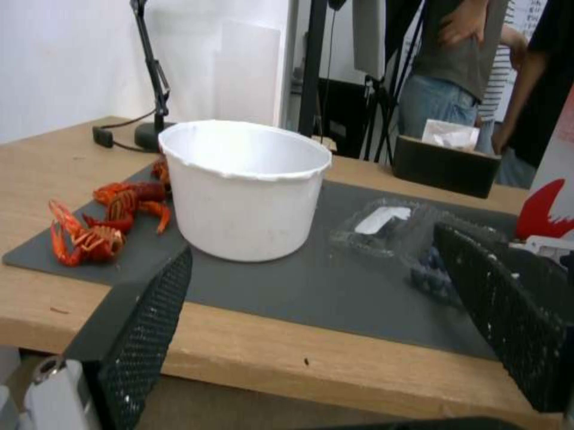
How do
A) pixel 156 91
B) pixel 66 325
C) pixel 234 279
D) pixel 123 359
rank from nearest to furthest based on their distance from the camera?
pixel 123 359 → pixel 66 325 → pixel 234 279 → pixel 156 91

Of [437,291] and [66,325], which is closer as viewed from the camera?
[66,325]

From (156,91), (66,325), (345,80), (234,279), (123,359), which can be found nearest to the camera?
(123,359)

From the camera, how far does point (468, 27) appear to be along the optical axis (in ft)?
3.324

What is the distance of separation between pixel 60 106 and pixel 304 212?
0.885 metres

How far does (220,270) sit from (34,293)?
0.169 metres

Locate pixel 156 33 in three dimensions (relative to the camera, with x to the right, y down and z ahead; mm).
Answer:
(-346, -376, 785)

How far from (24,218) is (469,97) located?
1.306m

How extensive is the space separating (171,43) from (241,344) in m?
0.746

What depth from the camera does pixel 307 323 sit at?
27.9 centimetres

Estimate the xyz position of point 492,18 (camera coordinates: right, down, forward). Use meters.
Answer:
(0.757, -0.546, 1.047)

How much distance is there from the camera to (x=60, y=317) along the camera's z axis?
0.247m

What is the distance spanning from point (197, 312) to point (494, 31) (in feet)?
4.284

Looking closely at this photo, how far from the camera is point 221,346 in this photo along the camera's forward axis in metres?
0.246

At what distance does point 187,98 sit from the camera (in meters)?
0.832

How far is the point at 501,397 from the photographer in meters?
0.242

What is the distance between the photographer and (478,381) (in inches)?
9.88

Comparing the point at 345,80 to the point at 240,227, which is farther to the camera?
the point at 345,80

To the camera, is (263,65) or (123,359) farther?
(263,65)

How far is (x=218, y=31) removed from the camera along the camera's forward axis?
0.775 meters

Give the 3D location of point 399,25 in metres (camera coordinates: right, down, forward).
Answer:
(0.500, -0.631, 1.265)

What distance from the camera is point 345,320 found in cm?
29.1

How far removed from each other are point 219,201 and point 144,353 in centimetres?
23.0
